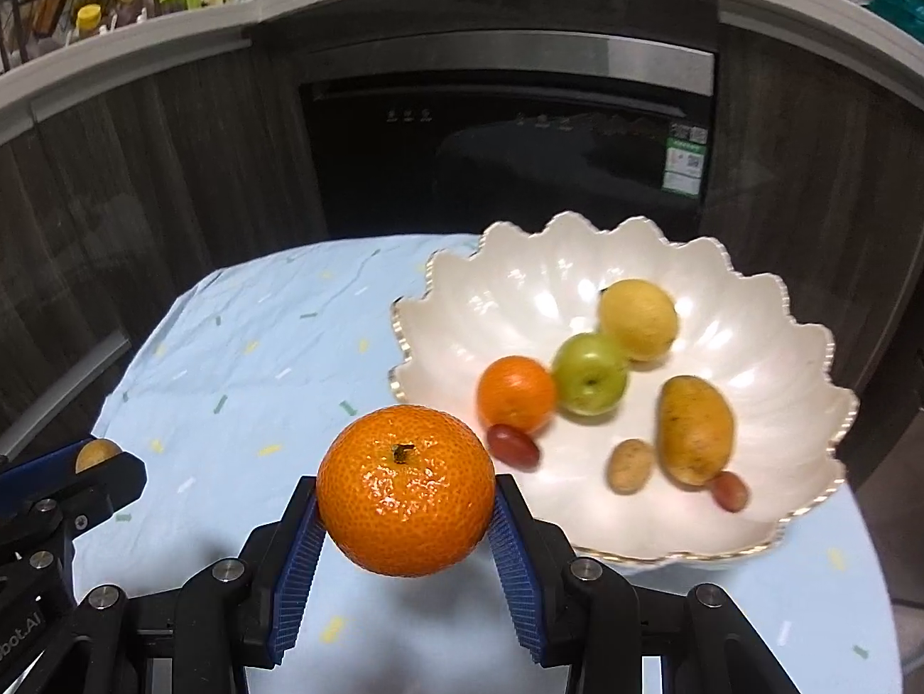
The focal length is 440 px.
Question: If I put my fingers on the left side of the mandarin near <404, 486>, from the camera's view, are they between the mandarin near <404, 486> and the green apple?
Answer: no

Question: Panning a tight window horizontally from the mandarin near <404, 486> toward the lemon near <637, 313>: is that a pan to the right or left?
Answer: right

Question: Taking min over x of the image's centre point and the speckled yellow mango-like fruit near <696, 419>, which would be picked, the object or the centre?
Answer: the centre

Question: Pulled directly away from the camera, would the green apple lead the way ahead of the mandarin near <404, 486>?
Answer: yes

